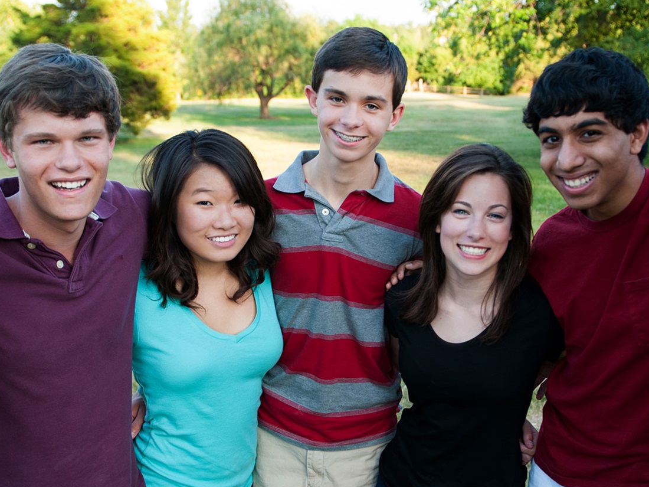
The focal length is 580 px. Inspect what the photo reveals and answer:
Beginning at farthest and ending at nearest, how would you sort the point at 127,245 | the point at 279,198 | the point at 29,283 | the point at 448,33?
1. the point at 448,33
2. the point at 279,198
3. the point at 127,245
4. the point at 29,283

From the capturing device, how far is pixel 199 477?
231 cm

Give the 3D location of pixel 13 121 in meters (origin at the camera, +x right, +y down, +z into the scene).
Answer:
(-0.99, -0.39, 1.85)

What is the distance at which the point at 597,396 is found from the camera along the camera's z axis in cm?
202

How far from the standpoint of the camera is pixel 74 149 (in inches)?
74.9

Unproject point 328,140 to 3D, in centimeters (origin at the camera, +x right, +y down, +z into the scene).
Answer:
(2, -46, 259)

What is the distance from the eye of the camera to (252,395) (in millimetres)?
2423

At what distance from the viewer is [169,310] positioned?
2325 mm

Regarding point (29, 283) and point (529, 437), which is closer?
point (29, 283)

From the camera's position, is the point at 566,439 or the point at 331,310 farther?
the point at 331,310

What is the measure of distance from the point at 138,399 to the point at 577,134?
202 centimetres

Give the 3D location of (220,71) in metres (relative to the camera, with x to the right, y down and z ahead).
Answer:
(-4.98, -8.22, 27.69)

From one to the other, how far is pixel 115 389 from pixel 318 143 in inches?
727

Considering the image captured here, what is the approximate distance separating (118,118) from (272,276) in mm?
937

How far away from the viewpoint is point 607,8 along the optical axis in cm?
1197

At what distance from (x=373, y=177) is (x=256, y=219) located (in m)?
0.59

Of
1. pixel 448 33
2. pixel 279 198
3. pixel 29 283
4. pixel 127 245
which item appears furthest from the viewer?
pixel 448 33

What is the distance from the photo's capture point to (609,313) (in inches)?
77.2

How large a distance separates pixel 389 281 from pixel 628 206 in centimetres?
97

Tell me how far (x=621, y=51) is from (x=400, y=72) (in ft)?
35.8

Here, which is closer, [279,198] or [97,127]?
[97,127]

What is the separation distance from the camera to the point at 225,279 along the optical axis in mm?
2554

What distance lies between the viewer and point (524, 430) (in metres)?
2.33
